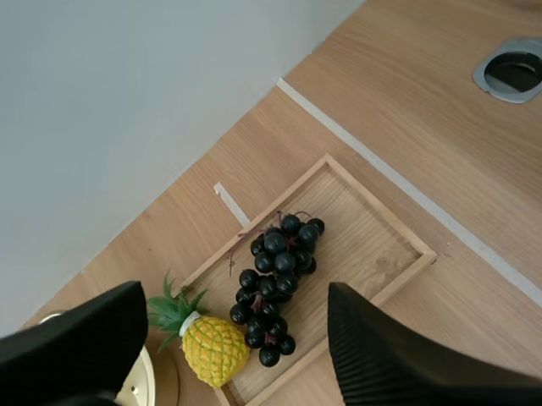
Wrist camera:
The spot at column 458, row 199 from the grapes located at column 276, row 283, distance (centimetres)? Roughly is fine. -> 20
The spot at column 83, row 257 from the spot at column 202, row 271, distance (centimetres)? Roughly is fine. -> 21
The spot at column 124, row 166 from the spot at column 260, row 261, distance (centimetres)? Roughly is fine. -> 22
